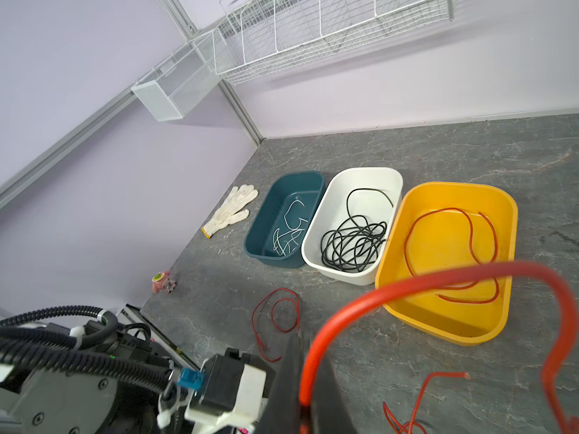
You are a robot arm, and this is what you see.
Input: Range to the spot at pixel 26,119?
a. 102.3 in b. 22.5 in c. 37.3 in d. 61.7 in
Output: b.
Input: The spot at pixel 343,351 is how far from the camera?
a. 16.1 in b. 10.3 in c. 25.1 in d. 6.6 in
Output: a.
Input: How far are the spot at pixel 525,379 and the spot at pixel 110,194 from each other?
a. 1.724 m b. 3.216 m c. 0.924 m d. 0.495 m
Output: c.
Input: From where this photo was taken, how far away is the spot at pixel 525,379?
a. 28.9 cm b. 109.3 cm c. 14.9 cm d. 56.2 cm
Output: a.
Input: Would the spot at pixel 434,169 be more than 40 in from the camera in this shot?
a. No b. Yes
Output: a.
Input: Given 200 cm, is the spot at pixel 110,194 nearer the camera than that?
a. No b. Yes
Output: b.
